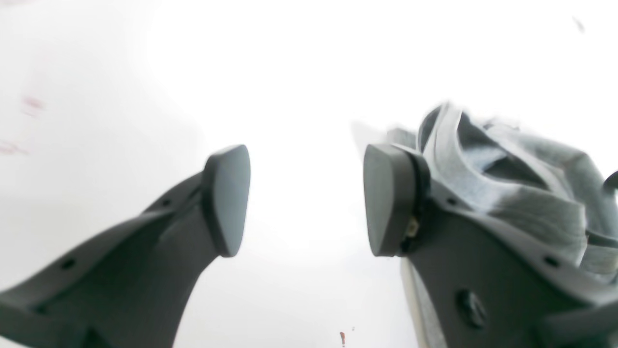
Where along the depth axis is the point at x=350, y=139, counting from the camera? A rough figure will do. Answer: 28 centimetres or so.
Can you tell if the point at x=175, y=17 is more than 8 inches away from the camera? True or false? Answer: True.
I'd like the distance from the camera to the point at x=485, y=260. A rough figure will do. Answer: It's 6 centimetres away.
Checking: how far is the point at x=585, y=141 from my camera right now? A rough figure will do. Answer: The depth is 39 centimetres.
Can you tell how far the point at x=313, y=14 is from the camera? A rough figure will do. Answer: 33 centimetres.
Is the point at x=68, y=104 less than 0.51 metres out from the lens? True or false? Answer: True.
